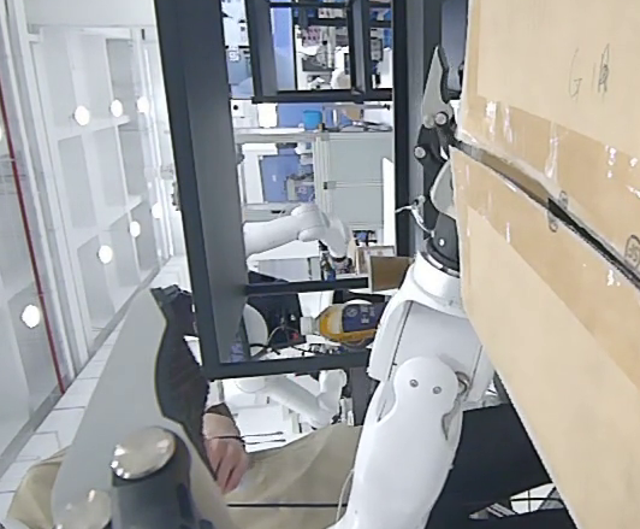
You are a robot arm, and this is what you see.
> In this picture, how far from the camera is point (29, 133)?
1. 467.3 centimeters
2. 1013.4 centimeters
3. 2197.7 centimeters
4. 4766.2 centimeters
1
> what depth is point (510, 257) at
1. 8.4 centimeters
2. 47.8 centimeters
3. 26.8 centimeters
4. 15.0 centimeters
3
> closer to camera: point (163, 31) or point (422, 364)?
1. point (422, 364)
2. point (163, 31)
1
> Length of the straight line joining point (422, 364) and point (621, 386)?
1. 18.1 centimeters
2. 29.6 centimeters
2
> Give me the direct distance from point (510, 257) to point (163, 31).
1. 31.9 centimeters
2. 64.9 centimeters
2
> Could you estimate how far point (621, 386) is from the camera?
1. 16.0 centimeters
2. 8.0 centimeters
1
